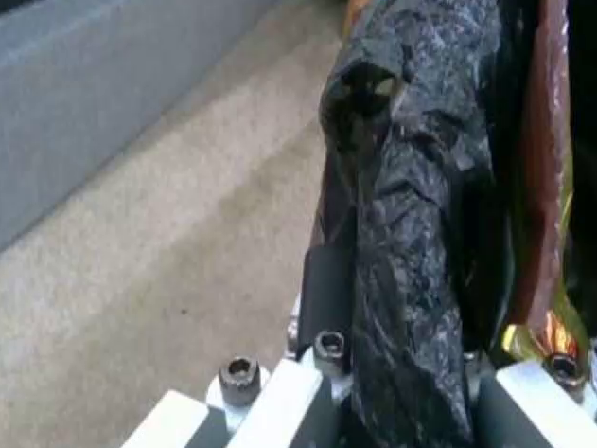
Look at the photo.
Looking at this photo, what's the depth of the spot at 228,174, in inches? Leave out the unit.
27.0

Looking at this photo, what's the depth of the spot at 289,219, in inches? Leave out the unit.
26.0

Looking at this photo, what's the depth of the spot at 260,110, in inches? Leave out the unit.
30.4

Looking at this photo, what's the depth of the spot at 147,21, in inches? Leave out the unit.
23.8

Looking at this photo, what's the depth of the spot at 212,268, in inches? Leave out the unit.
23.5

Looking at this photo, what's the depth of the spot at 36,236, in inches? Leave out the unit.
22.6

